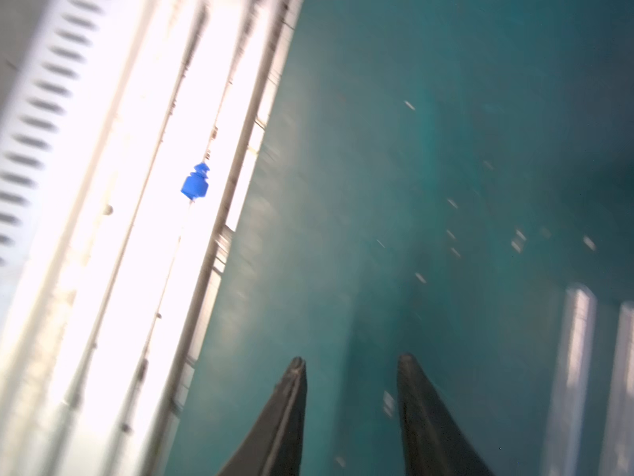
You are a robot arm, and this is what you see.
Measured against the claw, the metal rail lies left.
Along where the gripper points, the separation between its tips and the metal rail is 8 centimetres.
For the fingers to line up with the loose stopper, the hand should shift 10 centimetres left.
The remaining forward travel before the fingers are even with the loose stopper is 10 centimetres.
